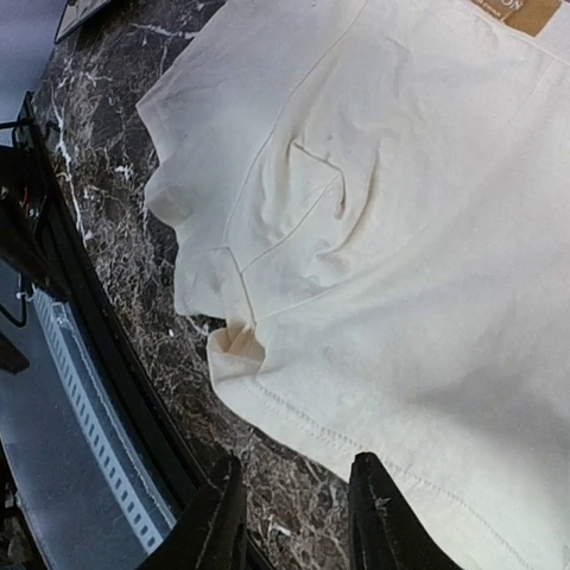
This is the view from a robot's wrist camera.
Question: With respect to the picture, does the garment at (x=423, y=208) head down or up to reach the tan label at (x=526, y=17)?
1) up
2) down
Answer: 1

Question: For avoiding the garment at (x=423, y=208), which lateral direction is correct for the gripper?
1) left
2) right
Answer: 1

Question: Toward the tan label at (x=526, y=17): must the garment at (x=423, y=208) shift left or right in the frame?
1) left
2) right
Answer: 2

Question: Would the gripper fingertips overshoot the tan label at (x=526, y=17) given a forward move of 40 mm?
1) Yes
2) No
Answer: 2

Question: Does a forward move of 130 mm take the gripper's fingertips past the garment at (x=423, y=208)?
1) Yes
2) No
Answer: 1

